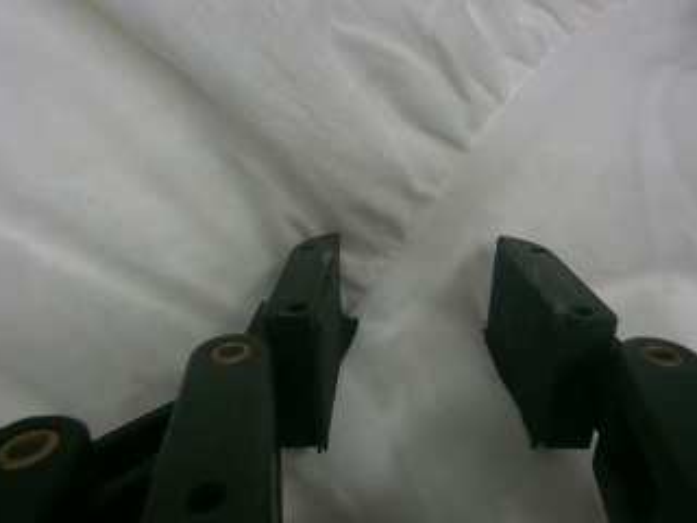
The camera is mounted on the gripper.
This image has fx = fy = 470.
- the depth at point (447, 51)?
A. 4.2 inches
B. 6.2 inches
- B
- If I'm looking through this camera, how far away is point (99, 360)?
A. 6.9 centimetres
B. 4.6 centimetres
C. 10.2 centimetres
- C
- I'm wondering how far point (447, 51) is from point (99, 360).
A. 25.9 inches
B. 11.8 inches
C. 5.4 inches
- C
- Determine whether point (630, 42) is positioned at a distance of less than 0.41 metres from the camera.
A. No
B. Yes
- B
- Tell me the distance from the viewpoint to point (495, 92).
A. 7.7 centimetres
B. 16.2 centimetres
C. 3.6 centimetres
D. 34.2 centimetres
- B
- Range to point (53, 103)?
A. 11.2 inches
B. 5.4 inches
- B
